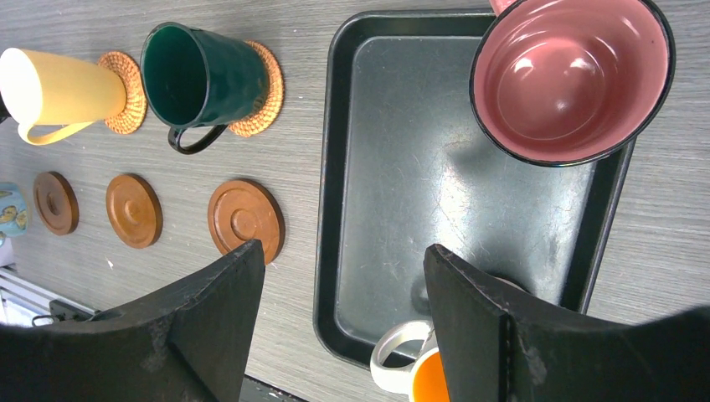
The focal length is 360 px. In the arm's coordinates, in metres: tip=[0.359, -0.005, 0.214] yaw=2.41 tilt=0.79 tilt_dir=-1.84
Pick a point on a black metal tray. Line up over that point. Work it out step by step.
Black metal tray: pixel (422, 186)
Where the gripper would land: (437, 189)
Offset right in the picture ≈ -0.014 m
Offset up in the picture ≈ 0.002 m
Picture right, in the arm's axes = (cos(yaw), sin(yaw)) = (cos(2.41), sin(2.41)) = (-0.744, 0.668)
Picture up, in the arm's axes = (-sin(yaw), cos(yaw)) = (-0.668, -0.744)
Move = offset right * picture right + offset up * picture up = -0.014 * (-0.744, 0.668) + 0.002 * (-0.668, -0.744) = (0.009, -0.011) m
Target = tip + move = (0.359, -0.005) + (0.009, -0.011) = (0.368, -0.016) m
Length of the move = sqrt(0.009^2 + (-0.011)^2) = 0.014 m
Lined up to begin with (within 0.02 m)? 0.014 < 0.02, so yes
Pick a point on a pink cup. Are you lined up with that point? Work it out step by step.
Pink cup: pixel (573, 70)
Where the gripper would land: (437, 189)
Offset right in the picture ≈ 0.098 m
Offset up in the picture ≈ 0.095 m
Picture right, in the arm's axes = (cos(yaw), sin(yaw)) = (cos(2.41), sin(2.41)) = (-0.744, 0.668)
Picture up, in the arm's axes = (-sin(yaw), cos(yaw)) = (-0.668, -0.744)
Move = offset right * picture right + offset up * picture up = 0.098 * (-0.744, 0.668) + 0.095 * (-0.668, -0.744) = (-0.136, -0.005) m
Target = tip + move = (0.359, -0.005) + (-0.136, -0.005) = (0.223, -0.010) m
Length of the move = sqrt((-0.136)^2 + (-0.005)^2) = 0.136 m
Lined up (within 0.02 m)? 0.136 >= 0.02, so no
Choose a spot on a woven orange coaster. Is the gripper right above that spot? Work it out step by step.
Woven orange coaster: pixel (254, 123)
Where the gripper would land: (437, 189)
Offset right in the picture ≈ -0.198 m
Offset up in the picture ≈ 0.062 m
Picture right, in the arm's axes = (cos(yaw), sin(yaw)) = (cos(2.41), sin(2.41)) = (-0.744, 0.668)
Picture up, in the arm's axes = (-sin(yaw), cos(yaw)) = (-0.668, -0.744)
Move = offset right * picture right + offset up * picture up = -0.198 * (-0.744, 0.668) + 0.062 * (-0.668, -0.744) = (0.106, -0.178) m
Target = tip + move = (0.359, -0.005) + (0.106, -0.178) = (0.465, -0.183) m
Length of the move = sqrt(0.106^2 + (-0.178)^2) = 0.207 m
Lined up (within 0.02 m)? 0.207 >= 0.02, so no
